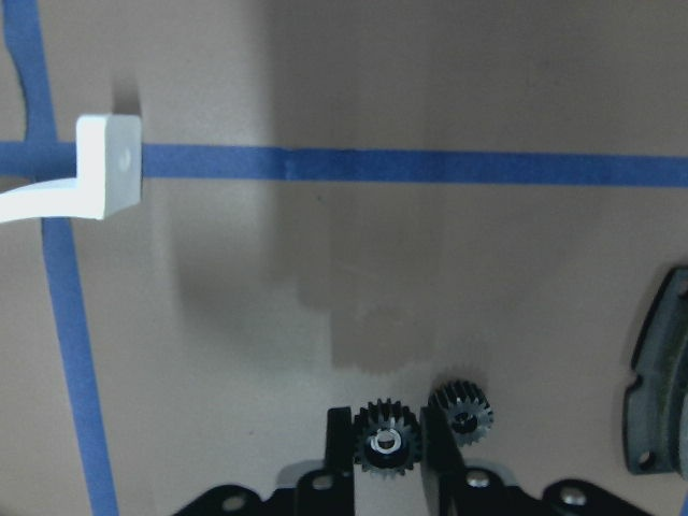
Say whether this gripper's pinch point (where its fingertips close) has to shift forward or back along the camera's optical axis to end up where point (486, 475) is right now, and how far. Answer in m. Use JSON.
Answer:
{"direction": "back", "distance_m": 0.047}

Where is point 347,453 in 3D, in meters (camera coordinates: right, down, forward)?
(0.000, 0.049, 0.127)

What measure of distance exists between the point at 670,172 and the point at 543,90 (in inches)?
2.08

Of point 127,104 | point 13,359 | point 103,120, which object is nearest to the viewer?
point 103,120

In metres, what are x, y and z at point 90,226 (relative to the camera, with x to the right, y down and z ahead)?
(-0.079, -0.010, 0.155)

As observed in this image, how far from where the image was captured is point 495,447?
19.6 cm

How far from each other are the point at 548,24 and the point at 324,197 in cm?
8.3

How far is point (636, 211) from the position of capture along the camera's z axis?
6.54 inches

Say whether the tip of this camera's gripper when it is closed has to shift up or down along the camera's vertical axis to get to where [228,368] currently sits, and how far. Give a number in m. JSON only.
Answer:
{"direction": "up", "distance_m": 0.019}

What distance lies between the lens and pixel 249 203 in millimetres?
156

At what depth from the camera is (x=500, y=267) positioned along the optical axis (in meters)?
0.169

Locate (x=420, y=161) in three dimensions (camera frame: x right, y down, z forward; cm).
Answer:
(2.3, -3.1, 15.5)

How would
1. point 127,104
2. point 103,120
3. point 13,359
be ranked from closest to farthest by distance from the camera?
1. point 103,120
2. point 127,104
3. point 13,359

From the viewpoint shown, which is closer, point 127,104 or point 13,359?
point 127,104

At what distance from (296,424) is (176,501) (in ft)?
0.191

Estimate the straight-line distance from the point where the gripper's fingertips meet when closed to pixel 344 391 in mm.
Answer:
27

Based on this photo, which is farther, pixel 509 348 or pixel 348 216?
pixel 509 348

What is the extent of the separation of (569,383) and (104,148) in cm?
17.4

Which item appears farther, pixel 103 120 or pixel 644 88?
pixel 644 88

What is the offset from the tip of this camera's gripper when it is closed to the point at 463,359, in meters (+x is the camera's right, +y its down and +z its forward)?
(0.030, -0.021, 0.021)

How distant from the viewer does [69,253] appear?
0.516ft

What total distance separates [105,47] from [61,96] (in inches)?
0.75

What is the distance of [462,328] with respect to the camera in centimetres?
17.7

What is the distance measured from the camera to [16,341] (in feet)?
0.546

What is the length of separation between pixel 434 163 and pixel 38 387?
15.5 centimetres

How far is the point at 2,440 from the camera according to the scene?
17.9 centimetres

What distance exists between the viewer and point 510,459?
0.199m
